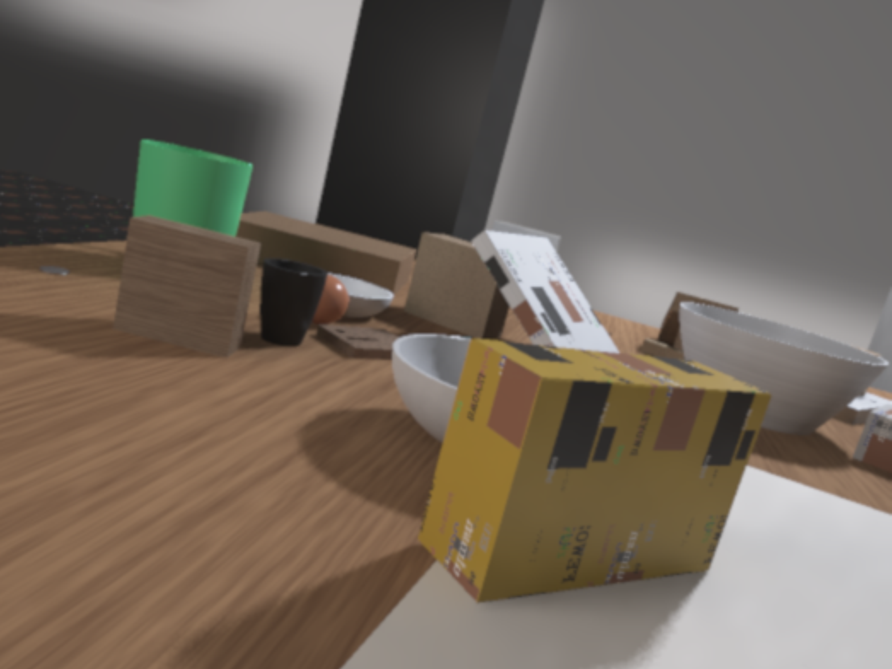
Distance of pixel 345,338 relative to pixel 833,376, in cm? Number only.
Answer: 40.3
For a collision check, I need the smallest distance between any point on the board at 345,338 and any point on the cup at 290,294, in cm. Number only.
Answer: 2.4
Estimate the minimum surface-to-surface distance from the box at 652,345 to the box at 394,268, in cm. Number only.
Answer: 29.5
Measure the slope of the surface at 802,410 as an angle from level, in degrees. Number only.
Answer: 62
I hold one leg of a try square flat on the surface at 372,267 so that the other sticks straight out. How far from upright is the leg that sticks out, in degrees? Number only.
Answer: 90
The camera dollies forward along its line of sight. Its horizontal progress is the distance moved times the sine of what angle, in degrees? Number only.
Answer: 78
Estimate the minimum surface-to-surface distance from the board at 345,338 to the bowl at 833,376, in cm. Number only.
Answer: 25.9
